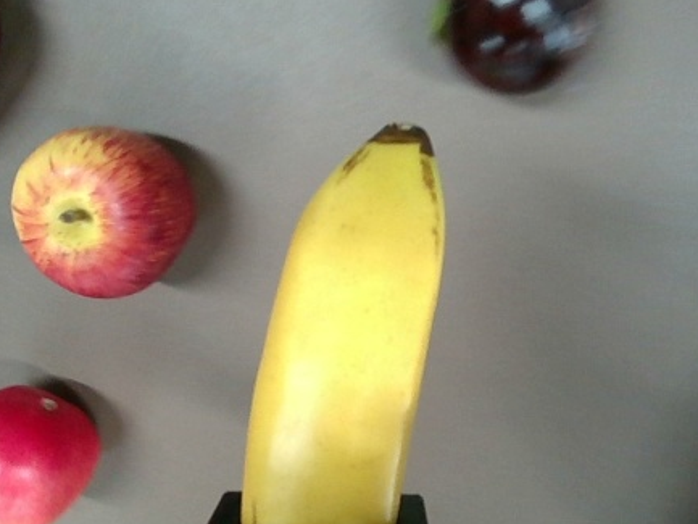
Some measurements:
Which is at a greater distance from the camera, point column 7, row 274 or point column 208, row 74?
point column 7, row 274
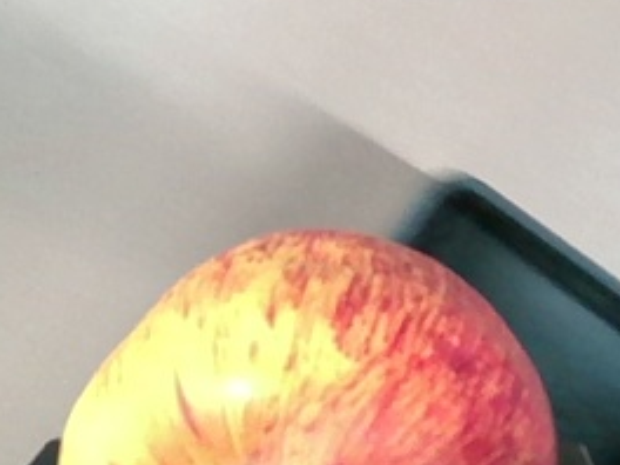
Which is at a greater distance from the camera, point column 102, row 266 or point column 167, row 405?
point column 102, row 266
